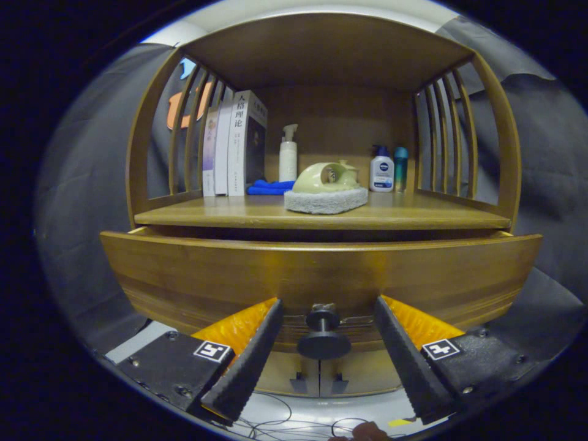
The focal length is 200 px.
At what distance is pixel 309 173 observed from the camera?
8.26 inches

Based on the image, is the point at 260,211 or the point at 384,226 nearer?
the point at 384,226

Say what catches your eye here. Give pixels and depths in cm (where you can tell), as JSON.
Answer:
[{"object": "white pump bottle", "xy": [288, 153], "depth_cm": 47.0}, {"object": "folded blue cloth", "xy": [268, 185], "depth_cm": 40.1}, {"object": "drawer knob", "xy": [323, 334]}, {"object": "teal cylinder", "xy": [401, 168], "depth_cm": 46.3}, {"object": "countertop", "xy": [225, 214], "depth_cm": 20.6}]

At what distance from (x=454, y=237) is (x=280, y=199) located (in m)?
0.26

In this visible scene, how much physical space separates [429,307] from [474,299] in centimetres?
6.6

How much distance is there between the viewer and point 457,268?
0.12m

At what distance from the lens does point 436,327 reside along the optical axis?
0.07 m

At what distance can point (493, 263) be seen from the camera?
4.42 inches

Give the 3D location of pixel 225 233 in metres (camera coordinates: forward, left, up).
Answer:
(0.199, 0.073, -0.015)

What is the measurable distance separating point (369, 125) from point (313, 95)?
0.20m

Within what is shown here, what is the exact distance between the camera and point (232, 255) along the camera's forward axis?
0.467 feet

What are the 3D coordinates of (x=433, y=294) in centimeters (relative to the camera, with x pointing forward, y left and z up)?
(12.9, -11.9, -7.7)

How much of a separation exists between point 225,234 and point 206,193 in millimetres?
257

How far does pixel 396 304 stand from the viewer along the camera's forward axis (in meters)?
0.12

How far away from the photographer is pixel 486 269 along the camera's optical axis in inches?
4.53

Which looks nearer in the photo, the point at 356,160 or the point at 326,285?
the point at 326,285

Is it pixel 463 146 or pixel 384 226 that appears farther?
pixel 463 146

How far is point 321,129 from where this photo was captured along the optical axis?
1.600ft
